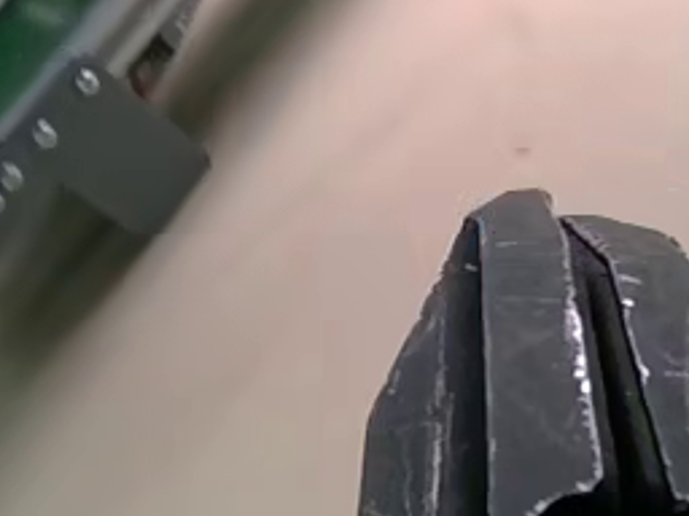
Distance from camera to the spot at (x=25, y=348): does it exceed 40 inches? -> no
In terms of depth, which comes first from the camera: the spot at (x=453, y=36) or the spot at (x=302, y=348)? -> the spot at (x=302, y=348)
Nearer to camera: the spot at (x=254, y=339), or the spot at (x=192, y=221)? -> the spot at (x=254, y=339)
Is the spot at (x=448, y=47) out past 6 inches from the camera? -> yes
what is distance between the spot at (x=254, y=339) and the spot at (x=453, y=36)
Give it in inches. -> approximately 4.6 inches
